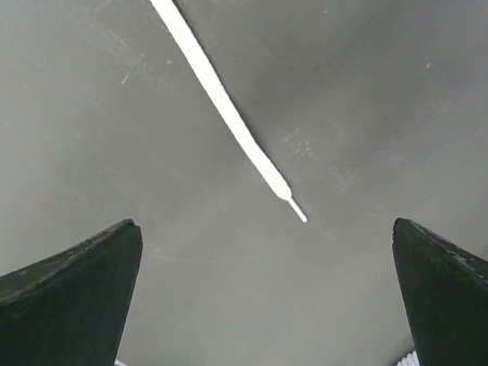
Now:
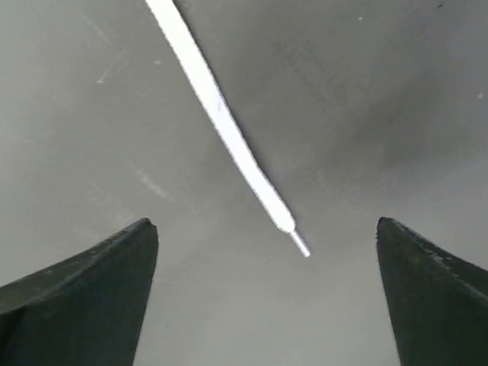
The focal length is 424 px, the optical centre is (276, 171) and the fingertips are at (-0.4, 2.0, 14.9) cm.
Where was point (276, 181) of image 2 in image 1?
[271, 155]
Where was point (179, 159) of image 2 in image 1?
[190, 143]
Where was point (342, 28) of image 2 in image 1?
[311, 20]
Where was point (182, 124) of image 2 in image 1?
[191, 112]
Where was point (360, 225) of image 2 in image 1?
[348, 187]
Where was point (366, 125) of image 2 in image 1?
[341, 98]
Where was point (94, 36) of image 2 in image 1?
[116, 45]
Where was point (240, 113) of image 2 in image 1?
[238, 98]
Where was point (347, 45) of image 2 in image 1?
[317, 34]
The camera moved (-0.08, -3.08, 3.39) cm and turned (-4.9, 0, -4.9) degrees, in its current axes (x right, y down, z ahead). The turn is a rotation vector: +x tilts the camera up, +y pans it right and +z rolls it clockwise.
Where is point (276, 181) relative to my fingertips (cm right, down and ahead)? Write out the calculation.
In image 1: (271, 155)
Lens distortion: small
Corrected for the turn = (271, 155) rotated by (4.9, 0, 4.9) degrees = (274, 118)
Disparity in y = 118 - 181 = -63 px
Pixels from centre = 118 - 171 = -53 px
Depth = (focal length * move down - pixels from centre * move ahead) / disparity = (424 * (-3.08) - (-53) * 3.39) / (-63) = (-1305.92 - (-179.67)) / (-63) = -1126.25 / (-63) = 17.9 cm
Right of the camera = (x - centre x) * depth / focal length = (276 - 276) * 17.9 / 424 = 0.0 cm
Down from the camera = (y - centre y) * depth / focal length = (181 - 171) * 17.9 / 424 = 0.4 cm
From the fingertips = (right, down, depth) - fingertips = (0.0, 0.4, 17.9) - (-0.4, 2.0, 14.9) = (0.4, -1.6, 3.0) cm
Between the fingers? no
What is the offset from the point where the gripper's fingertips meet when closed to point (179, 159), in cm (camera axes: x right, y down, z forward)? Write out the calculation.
In image 1: (190, 143)
Lens distortion: small
Corrected for the turn = (190, 143) rotated by (4.9, 0, 4.9) degrees = (193, 99)
Disparity in y = 99 - 159 = -60 px
Pixels from centre = 99 - 171 = -72 px
Depth = (focal length * move down - pixels from centre * move ahead) / disparity = (424 * (-3.08) - (-72) * 3.39) / (-60) = (-1305.92 - (-244.08)) / (-60) = -1061.84 / (-60) = 17.7 cm
Right of the camera = (x - centre x) * depth / focal length = (179 - 276) * 17.7 / 424 = -4.0 cm
Down from the camera = (y - centre y) * depth / focal length = (159 - 171) * 17.7 / 424 = -0.5 cm
From the fingertips = (right, down, depth) - fingertips = (-4.0, -0.5, 17.7) - (-0.4, 2.0, 14.9) = (-3.6, -2.5, 2.8) cm
Between the fingers? no
